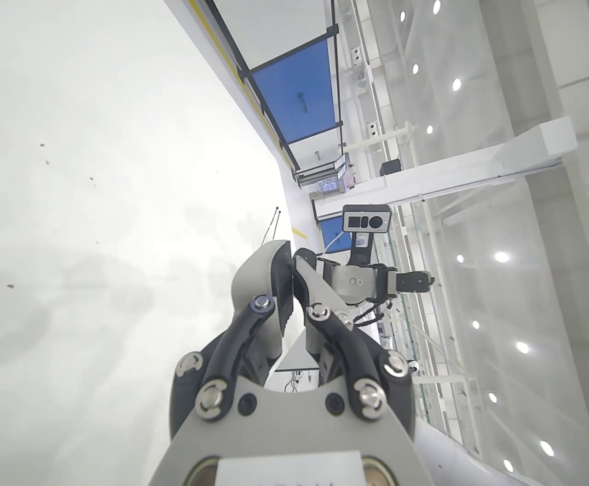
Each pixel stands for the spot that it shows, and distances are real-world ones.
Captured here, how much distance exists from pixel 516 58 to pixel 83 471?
4.302 metres

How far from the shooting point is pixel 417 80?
12.201 feet

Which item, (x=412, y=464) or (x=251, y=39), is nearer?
(x=412, y=464)

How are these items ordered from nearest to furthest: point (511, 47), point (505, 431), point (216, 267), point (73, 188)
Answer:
point (73, 188) → point (216, 267) → point (511, 47) → point (505, 431)

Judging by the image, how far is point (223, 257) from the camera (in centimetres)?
30.7

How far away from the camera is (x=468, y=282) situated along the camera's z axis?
11.491 feet

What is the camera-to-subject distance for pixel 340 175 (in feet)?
12.114

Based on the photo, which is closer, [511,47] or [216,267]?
[216,267]

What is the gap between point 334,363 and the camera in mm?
80

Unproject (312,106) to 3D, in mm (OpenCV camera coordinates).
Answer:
(254, -1859, 2533)

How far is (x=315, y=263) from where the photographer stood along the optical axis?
243 mm

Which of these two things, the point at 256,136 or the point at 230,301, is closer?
the point at 230,301

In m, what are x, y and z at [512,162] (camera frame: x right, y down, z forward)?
(2.615, -1.128, 2.396)

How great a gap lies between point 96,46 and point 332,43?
8.574 ft

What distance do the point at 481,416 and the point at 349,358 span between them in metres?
5.475

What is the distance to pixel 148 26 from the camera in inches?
9.48

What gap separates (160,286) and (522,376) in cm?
452.9

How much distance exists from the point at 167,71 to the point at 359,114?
463.1cm

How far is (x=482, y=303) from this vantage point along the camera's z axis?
10.796ft

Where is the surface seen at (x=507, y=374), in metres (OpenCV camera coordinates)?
(3.223, 1.751, 2.995)

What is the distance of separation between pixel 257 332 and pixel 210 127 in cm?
37.5

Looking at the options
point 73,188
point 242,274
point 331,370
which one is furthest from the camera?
point 73,188

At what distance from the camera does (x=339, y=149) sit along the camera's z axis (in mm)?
3383
